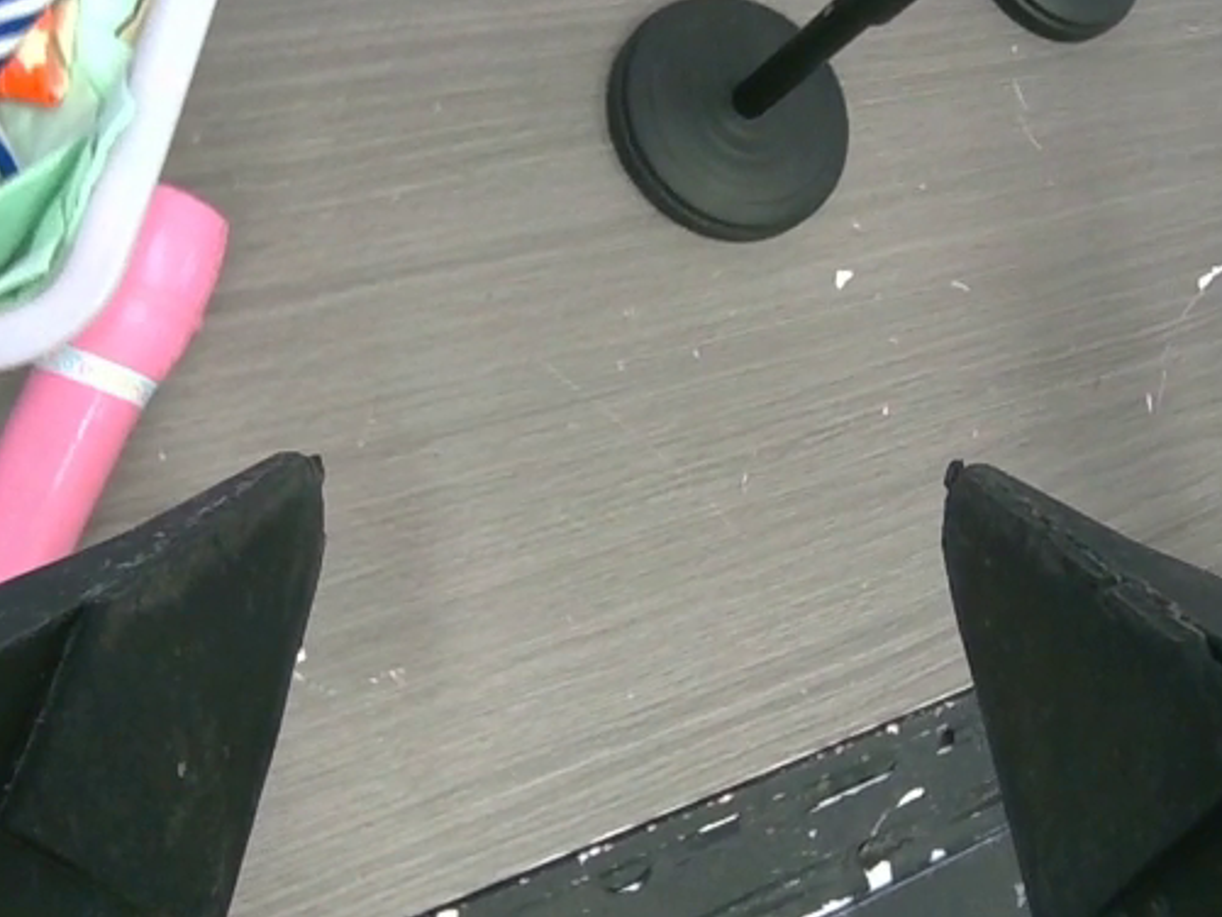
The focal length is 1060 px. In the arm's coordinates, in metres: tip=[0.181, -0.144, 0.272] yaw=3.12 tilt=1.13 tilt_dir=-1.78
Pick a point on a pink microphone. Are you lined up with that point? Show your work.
Pink microphone: at (91, 384)
Going straight down, the gripper lands at: (380, 540)
Offset right in the picture ≈ -0.096 m
Offset up in the picture ≈ 0.046 m
Picture right, in the arm's axes = (cos(yaw), sin(yaw)) = (cos(3.12), sin(3.12)) = (-1.000, 0.022)
Picture up, in the arm's axes = (-sin(yaw), cos(yaw)) = (-0.022, -1.000)
Move = offset right × picture right + offset up × picture up = -0.096 × (-1.000, 0.022) + 0.046 × (-0.022, -1.000) = (0.095, -0.048) m
Goal = tip + move = (0.181, -0.144) + (0.095, -0.048) = (0.276, -0.192) m
Distance to move = √(0.095² + (-0.048)²) = 0.106 m
Lined up (within 0.02 m)? 0.106 ≥ 0.02, so no
